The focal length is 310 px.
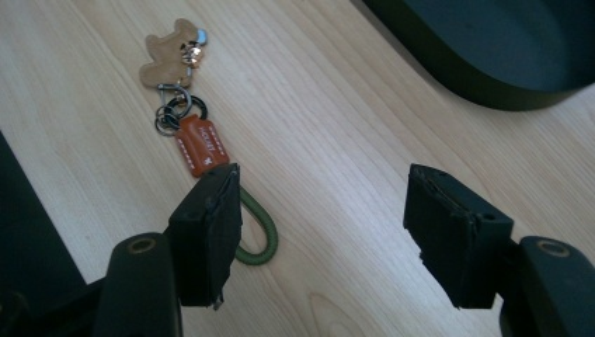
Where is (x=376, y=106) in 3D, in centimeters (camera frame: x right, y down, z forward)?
(5.5, -4.3, 21.1)

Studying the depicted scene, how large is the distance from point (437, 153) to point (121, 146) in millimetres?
210

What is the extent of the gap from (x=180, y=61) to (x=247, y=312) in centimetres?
17.2

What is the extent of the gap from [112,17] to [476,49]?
270mm

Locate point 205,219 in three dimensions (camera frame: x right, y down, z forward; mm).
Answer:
(-21, 12, 70)

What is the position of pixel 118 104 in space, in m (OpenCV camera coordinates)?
(-0.123, -0.044, 0.209)

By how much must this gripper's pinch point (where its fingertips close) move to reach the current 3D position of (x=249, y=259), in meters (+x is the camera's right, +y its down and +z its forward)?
(-0.037, 0.047, 0.067)

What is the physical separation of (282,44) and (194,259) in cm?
18.9

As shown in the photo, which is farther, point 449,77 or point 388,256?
point 449,77

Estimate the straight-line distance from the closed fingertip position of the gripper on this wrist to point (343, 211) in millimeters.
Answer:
86

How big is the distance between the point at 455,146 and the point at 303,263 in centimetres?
12.7

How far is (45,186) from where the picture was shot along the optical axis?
19.5cm

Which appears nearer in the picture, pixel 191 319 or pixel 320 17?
pixel 191 319

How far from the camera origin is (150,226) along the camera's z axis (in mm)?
189

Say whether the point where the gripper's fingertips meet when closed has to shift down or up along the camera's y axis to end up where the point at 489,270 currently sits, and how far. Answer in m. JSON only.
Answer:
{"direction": "down", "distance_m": 0.017}

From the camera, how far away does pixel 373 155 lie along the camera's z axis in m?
0.202

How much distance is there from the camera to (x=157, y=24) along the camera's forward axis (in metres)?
0.225

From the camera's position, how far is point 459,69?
19.6cm

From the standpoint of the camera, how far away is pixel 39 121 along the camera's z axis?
0.674 feet

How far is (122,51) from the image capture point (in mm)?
219

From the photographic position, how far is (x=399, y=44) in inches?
8.78

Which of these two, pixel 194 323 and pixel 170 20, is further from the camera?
pixel 170 20

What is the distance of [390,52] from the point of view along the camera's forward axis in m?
0.221

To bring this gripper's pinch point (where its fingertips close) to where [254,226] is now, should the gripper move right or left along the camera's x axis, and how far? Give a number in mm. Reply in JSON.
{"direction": "left", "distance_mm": 35}

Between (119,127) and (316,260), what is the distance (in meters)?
0.157
